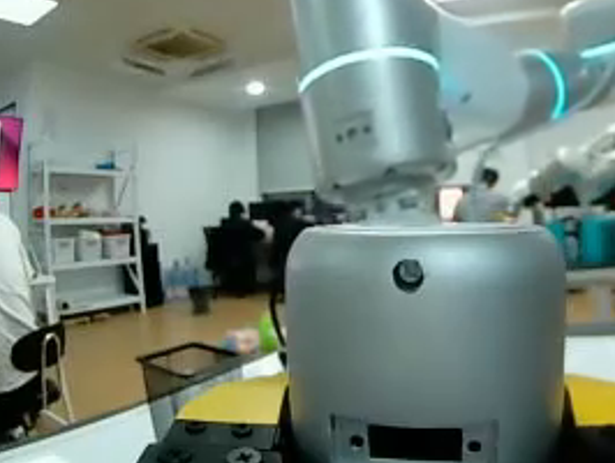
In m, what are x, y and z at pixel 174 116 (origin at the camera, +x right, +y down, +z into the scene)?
(-1.668, -1.322, 5.740)

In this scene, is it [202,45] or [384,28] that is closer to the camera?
[384,28]

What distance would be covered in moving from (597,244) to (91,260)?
14.730 ft

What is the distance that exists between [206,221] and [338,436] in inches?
240.71

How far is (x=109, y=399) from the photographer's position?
2579 mm

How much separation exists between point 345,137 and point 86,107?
534.1cm

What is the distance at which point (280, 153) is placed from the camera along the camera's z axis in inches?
244.30

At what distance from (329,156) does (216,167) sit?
604.3cm

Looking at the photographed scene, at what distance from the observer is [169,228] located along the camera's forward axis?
18.558 ft

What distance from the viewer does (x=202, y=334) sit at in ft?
13.385

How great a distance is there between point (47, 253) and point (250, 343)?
8.516ft

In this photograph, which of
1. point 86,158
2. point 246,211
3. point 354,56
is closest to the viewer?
point 354,56

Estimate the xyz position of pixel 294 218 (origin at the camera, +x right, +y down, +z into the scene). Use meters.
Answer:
(-0.152, -0.146, 5.836)

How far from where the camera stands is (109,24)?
3.709m

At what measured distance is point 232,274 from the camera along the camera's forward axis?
6.016 metres

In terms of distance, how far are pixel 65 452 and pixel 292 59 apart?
472.8cm

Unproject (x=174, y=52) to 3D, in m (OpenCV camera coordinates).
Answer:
(-1.367, -1.662, 4.445)

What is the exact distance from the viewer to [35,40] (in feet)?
12.721

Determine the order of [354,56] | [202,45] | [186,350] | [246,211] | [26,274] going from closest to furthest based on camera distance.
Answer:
1. [354,56]
2. [186,350]
3. [26,274]
4. [202,45]
5. [246,211]

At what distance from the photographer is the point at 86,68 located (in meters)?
4.760

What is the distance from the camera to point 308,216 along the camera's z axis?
5894 mm

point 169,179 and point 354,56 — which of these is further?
point 169,179

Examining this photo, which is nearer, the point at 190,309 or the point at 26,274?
the point at 26,274
